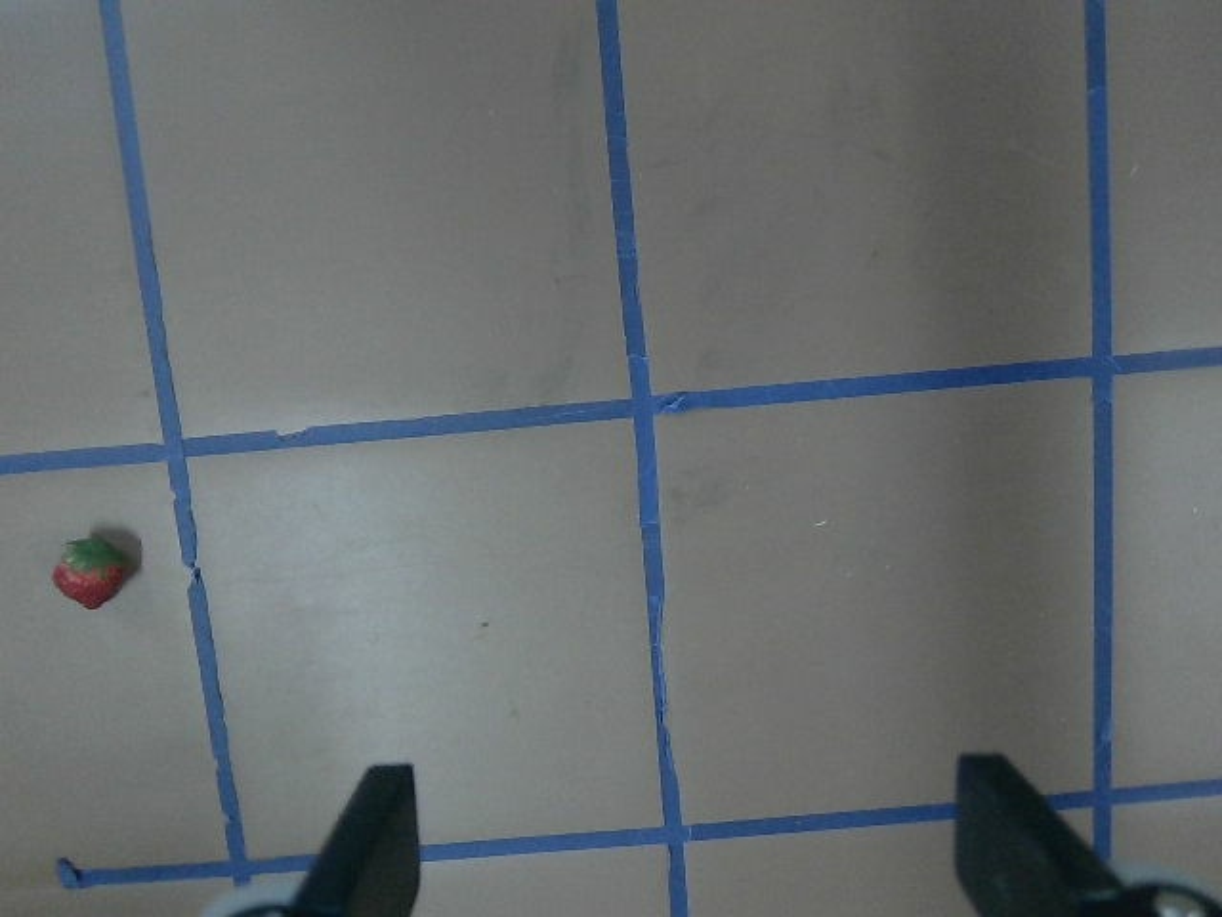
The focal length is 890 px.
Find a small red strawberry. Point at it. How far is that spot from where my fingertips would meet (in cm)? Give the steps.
Where the fingertips would meet: pixel (680, 780), depth ≈ 16.0 cm
Small red strawberry: pixel (90, 572), depth ≈ 44.2 cm
Ahead = object depth - fingertip depth = 44.2 - 16.0 = 28.2 cm
Right of the fingertips ≈ -27.3 cm
Down from the fingertips ≈ -0.3 cm
Straight-line distance = √(ahead² + right² + down²) = √(28.2² + (-27.3)² + (-0.3)²) = 39.3 cm
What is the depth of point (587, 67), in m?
0.436
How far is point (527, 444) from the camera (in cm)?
46.0
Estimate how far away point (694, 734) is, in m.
0.481
